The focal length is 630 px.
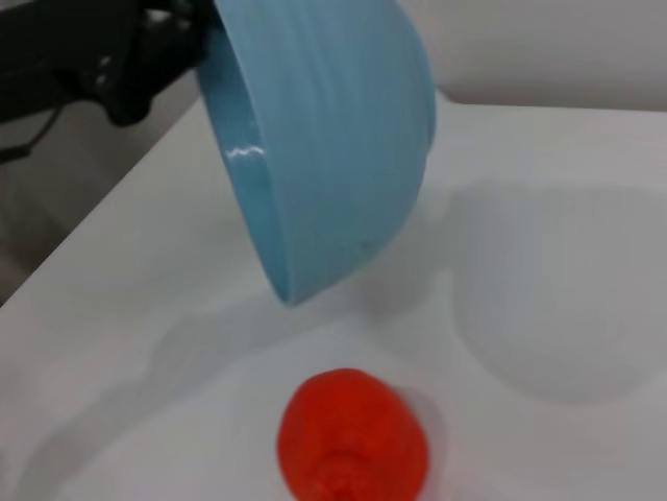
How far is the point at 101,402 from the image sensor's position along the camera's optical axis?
517 millimetres

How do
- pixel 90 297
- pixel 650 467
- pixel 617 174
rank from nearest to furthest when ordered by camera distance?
1. pixel 650 467
2. pixel 617 174
3. pixel 90 297

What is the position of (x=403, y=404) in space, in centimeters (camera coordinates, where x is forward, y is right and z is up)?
(35.8, 3.6, -8.6)

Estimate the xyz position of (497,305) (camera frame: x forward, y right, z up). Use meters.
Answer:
(0.381, 0.095, -0.032)

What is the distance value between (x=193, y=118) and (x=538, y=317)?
22.42 inches

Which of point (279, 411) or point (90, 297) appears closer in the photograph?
point (279, 411)

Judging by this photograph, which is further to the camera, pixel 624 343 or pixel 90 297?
pixel 90 297

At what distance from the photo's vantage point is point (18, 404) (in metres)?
0.576

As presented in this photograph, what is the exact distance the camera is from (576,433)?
0.309 m

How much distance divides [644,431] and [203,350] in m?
0.318

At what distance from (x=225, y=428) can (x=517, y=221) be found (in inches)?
9.43

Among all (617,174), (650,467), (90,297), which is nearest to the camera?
(650,467)

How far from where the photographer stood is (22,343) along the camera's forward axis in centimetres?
64.4

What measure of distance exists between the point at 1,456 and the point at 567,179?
0.503 meters

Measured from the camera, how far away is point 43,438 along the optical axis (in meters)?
0.524

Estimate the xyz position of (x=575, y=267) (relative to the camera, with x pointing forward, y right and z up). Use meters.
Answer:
(0.373, 0.138, -0.009)

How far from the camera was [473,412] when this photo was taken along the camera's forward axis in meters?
0.343

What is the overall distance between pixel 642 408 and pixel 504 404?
6.6 centimetres

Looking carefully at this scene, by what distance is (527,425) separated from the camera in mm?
324

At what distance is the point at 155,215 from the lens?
26.87 inches

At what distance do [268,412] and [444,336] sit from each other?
12.8 centimetres

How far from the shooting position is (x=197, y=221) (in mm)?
628
